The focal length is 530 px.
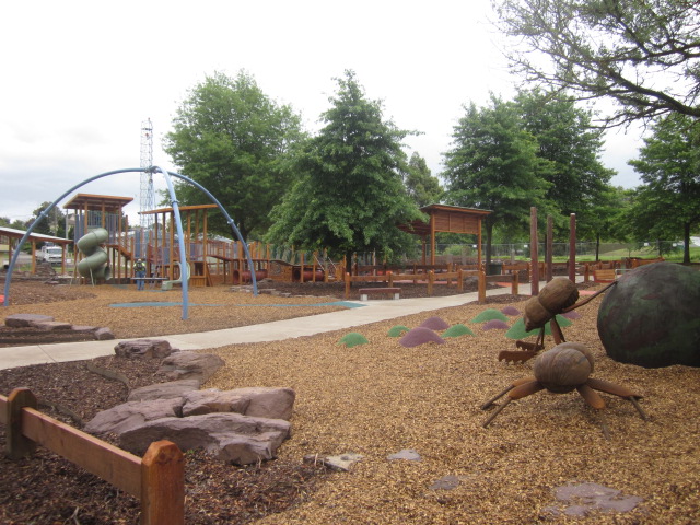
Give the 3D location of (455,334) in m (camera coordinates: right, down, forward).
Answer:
(1.56, 1.06, 7.80)

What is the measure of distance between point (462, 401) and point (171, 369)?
332 centimetres

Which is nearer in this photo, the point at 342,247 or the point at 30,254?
the point at 342,247

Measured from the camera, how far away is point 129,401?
15.4ft

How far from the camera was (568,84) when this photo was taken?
6.95 m

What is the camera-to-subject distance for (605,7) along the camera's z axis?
6441 mm

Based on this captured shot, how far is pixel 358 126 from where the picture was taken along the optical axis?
18.3 metres

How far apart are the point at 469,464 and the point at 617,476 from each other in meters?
0.84

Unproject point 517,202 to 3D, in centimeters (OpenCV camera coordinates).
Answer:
(803, -285, 2519)

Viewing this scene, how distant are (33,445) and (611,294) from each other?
5.03 meters

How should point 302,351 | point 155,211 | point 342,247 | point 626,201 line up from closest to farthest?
point 302,351 → point 342,247 → point 155,211 → point 626,201

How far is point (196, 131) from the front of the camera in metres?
30.1

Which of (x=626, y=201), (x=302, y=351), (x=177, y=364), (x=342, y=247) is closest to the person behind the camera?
(x=177, y=364)

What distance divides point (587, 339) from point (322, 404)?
383 cm

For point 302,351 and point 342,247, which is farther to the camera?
point 342,247

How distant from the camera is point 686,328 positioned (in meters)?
4.76

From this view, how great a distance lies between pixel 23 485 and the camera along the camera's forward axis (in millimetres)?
3145

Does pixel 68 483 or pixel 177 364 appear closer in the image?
pixel 68 483

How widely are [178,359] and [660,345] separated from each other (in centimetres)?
504

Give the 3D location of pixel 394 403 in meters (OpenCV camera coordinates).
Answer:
(0.40, 1.26, 4.71)

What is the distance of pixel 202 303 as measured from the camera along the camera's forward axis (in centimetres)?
1509

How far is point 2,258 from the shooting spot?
123 ft

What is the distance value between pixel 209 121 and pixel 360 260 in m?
11.9
